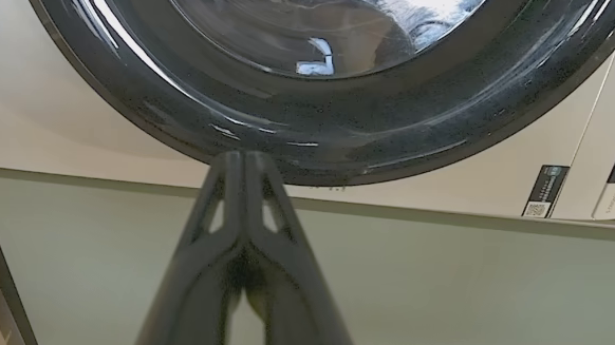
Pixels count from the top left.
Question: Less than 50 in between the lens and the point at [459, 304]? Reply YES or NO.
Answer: YES.

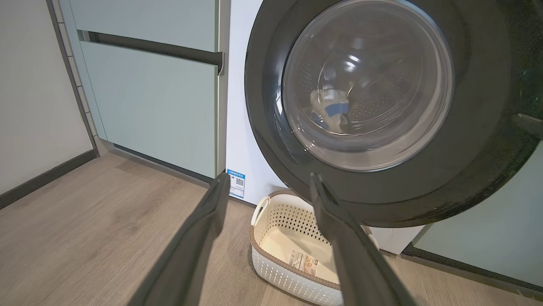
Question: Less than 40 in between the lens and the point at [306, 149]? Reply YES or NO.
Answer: YES.

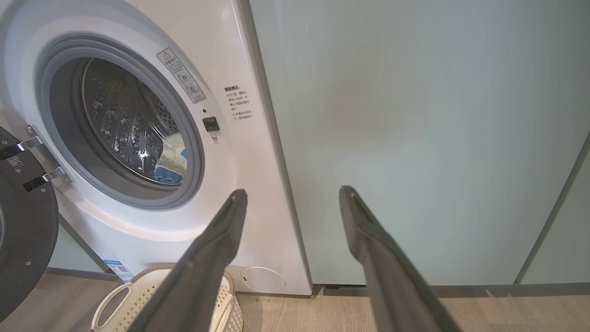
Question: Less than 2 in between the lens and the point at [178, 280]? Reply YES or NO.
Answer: NO.

